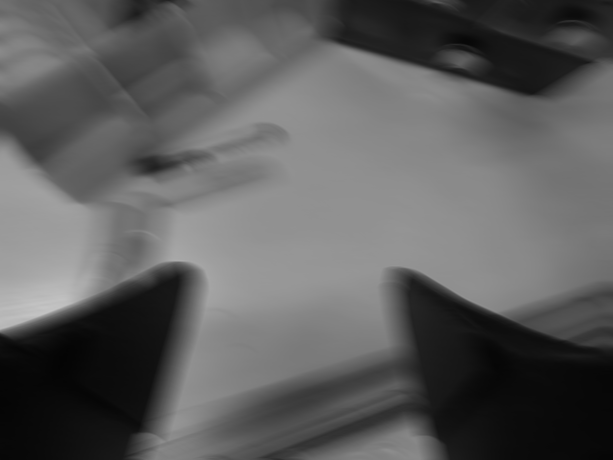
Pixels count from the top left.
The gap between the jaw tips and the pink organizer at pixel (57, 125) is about 30cm.
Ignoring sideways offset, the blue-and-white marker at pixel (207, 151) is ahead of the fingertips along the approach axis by 22cm.
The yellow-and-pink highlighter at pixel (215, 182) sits 24cm from the gripper's fingertips.
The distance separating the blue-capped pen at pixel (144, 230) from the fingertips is 24cm.
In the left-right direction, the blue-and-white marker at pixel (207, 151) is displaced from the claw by 10cm left.
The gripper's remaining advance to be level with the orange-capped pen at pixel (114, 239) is 12cm.
